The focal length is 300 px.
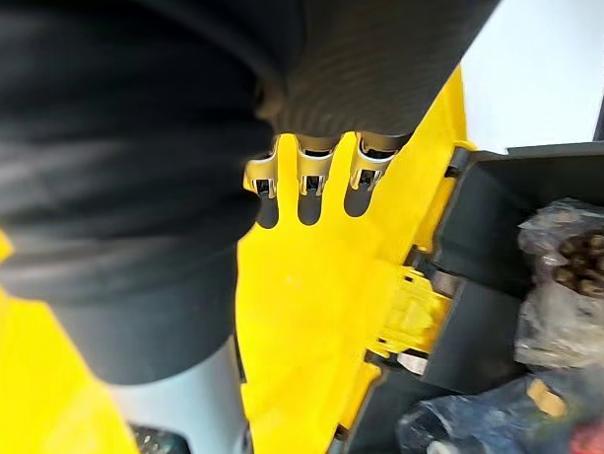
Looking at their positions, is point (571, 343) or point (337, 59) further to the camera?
point (571, 343)

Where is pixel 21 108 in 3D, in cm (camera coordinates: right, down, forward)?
(-3.7, -1.6, 3.8)

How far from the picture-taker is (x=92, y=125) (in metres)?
0.041

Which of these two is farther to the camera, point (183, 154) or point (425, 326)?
point (425, 326)

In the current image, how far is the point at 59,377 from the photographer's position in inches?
7.55

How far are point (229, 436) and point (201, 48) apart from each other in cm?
8.4

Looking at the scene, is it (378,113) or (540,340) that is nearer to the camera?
(378,113)

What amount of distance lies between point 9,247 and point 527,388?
0.478 m

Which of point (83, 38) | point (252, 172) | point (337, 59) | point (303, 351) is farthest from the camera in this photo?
point (303, 351)

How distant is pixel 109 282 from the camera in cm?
4.9

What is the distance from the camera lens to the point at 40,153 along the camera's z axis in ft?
0.136

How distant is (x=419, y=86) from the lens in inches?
2.84

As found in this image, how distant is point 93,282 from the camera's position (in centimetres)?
4.9

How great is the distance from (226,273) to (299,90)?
0.044 meters

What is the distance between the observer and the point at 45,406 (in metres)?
0.190

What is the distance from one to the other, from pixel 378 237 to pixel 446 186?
9.7 cm

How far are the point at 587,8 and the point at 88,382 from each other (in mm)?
724

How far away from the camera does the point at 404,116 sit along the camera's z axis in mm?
84

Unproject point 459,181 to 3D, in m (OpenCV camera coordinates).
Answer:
(0.157, -0.046, 0.302)

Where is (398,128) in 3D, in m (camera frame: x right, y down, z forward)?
(0.028, -0.029, 0.089)

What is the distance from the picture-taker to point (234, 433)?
0.242 ft

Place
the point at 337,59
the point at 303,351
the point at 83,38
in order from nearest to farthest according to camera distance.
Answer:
the point at 83,38 → the point at 337,59 → the point at 303,351

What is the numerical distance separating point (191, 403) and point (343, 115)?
3.07 inches
